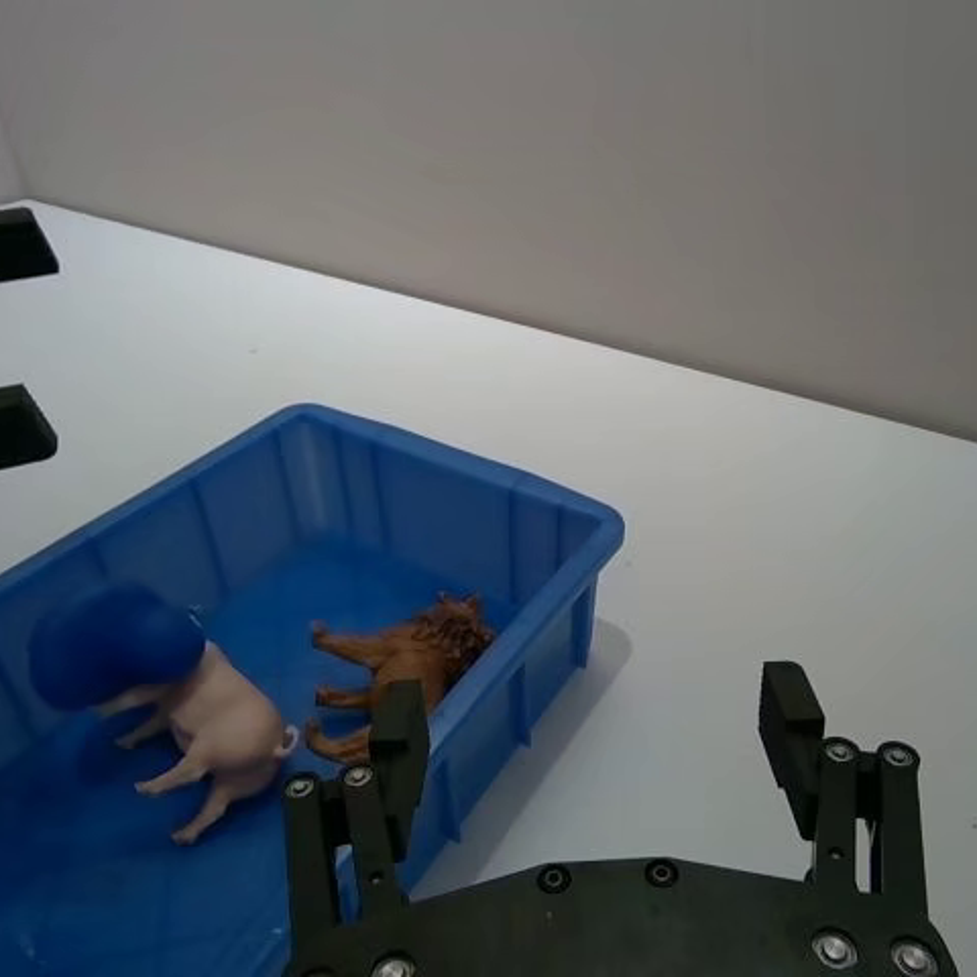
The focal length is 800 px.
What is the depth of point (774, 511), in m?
0.450
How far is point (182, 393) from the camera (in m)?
0.530
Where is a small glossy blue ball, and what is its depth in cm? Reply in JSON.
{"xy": [112, 644], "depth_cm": 26.9}
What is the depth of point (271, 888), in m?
0.268
